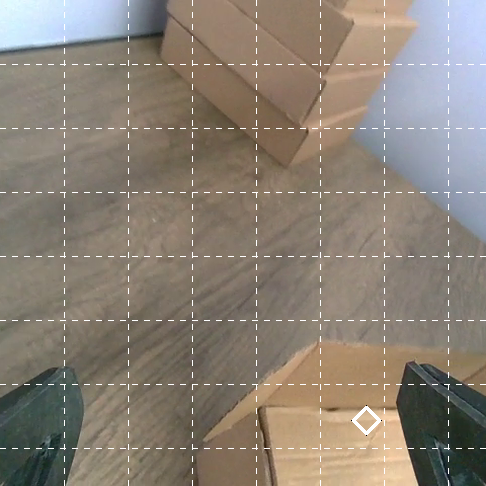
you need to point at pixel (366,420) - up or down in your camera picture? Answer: down
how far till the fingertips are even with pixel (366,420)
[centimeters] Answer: 8.0
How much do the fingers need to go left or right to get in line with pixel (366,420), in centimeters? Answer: right: 6.8
